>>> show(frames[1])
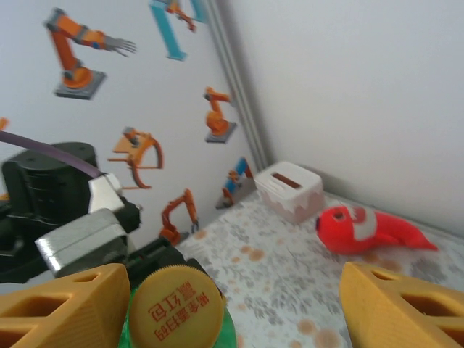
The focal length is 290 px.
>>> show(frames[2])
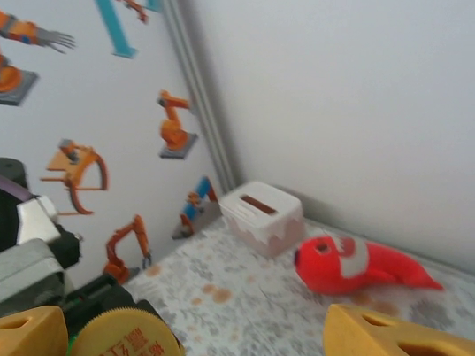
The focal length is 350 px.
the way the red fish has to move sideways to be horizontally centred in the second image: left.
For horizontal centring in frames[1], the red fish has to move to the left.
